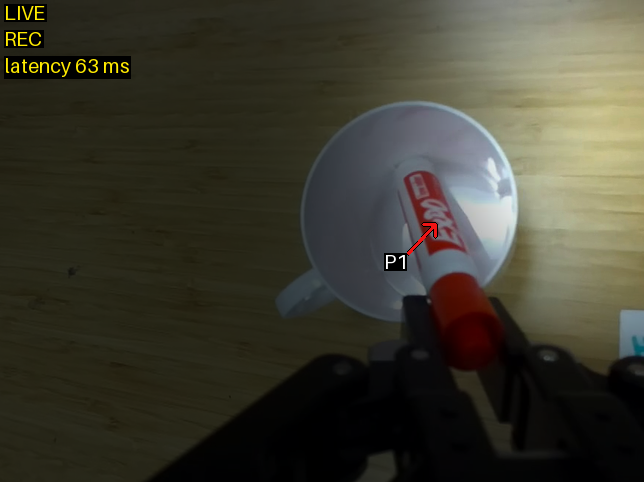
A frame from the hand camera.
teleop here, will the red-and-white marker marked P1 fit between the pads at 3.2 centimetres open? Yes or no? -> yes
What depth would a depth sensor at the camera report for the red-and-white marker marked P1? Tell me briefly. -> Somewhere near 18.6 centimetres.
